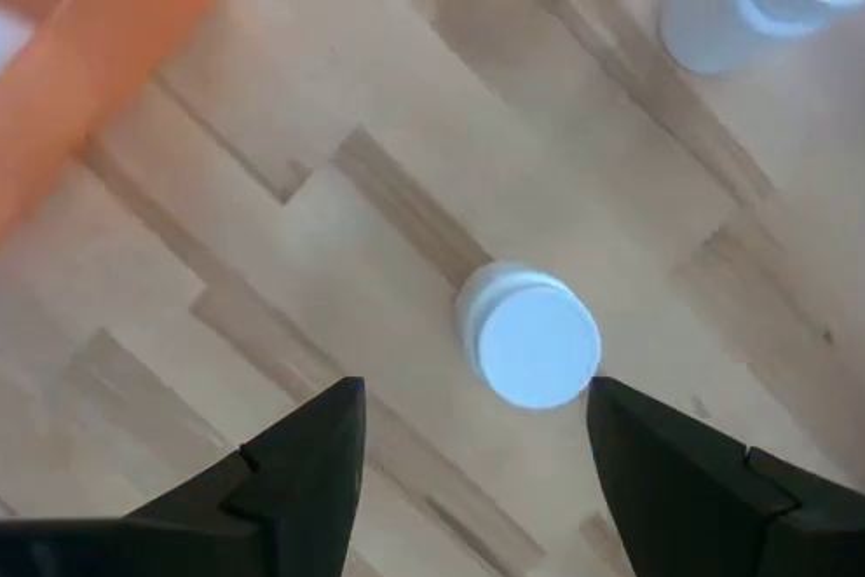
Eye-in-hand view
Q: Compared with the left side of the image, does the right side show more or less of the orange basket located at (39, 129)?
a: less
b: more
A: a
Q: To get the orange basket located at (39, 129) more centred, should the arm rotate the camera a bit left?
a: no
b: yes
A: b
